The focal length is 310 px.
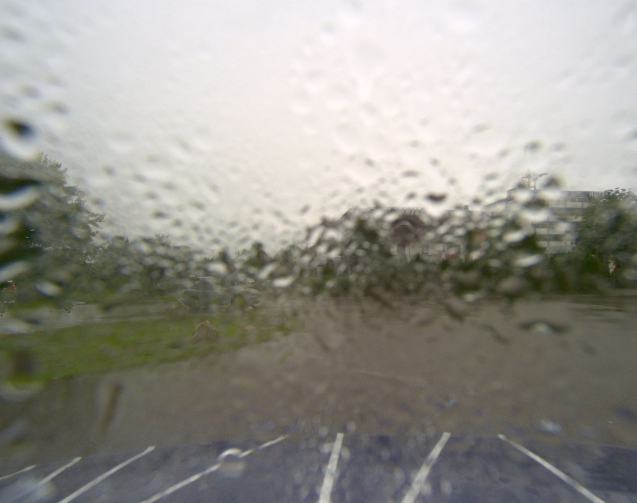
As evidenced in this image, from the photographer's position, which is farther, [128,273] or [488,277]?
[128,273]

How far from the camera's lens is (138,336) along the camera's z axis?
11.1 metres

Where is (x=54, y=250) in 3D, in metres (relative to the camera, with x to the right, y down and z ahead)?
(-7.66, 0.02, 9.90)

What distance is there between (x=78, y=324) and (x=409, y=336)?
52.4 ft

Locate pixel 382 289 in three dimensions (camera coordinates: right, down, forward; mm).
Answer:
(5412, 3163, 25372)

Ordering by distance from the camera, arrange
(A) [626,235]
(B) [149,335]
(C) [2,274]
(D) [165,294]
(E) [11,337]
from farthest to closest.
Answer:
1. (D) [165,294]
2. (A) [626,235]
3. (E) [11,337]
4. (B) [149,335]
5. (C) [2,274]

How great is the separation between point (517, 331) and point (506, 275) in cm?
1684

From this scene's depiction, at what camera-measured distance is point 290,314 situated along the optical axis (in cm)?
1531

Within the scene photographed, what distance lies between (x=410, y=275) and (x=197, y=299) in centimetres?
1574

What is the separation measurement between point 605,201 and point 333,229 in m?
31.4

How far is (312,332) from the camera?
9318 mm

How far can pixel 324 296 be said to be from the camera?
1057 inches

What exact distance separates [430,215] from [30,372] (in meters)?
52.4

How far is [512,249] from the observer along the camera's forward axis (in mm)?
24616

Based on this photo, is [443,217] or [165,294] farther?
[443,217]

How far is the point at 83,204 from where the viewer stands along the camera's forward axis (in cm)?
1033

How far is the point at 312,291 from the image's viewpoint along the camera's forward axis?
2689 centimetres

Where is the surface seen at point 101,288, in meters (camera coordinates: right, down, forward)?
(-7.16, 1.29, 11.07)

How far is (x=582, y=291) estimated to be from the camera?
2138cm

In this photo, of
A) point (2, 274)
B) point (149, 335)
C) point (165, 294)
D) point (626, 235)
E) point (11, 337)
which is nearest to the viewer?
point (2, 274)

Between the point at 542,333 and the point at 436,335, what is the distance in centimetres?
297

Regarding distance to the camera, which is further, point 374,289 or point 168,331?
point 374,289

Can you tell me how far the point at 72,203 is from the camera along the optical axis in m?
9.90
